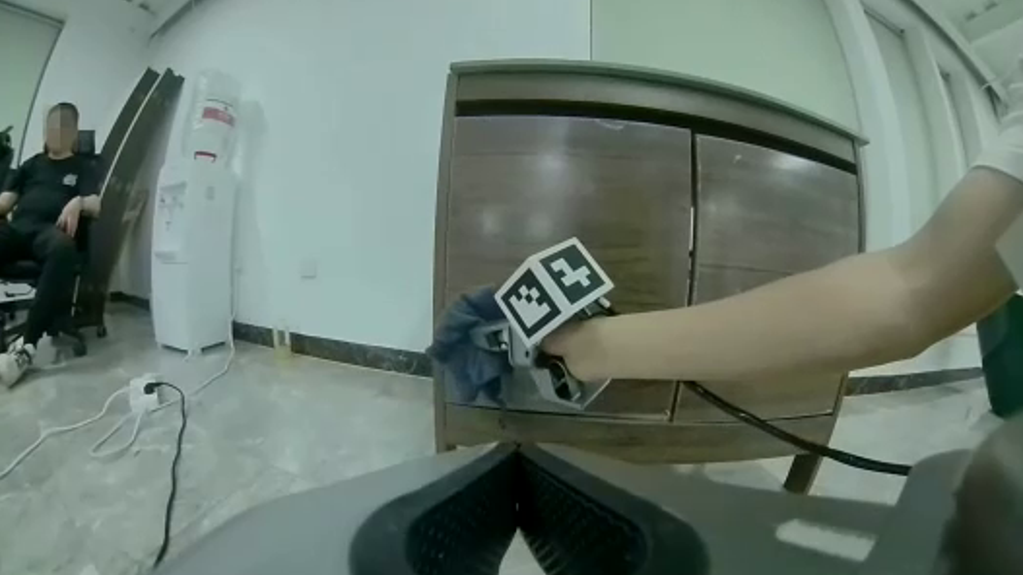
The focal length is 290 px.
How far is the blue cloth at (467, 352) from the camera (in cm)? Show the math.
Actual span ≈ 14.5 cm
Edge pixels: (461, 296), (473, 401)
Apparent span = √((473 − 461)² + (401 − 296)²) = 106 px
Depth = focal length × actual span ÷ apparent span = 290 × 14.5 ÷ 106 = 39.7 cm
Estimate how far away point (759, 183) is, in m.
0.348
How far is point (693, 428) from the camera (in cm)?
40.0
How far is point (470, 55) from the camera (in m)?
0.870
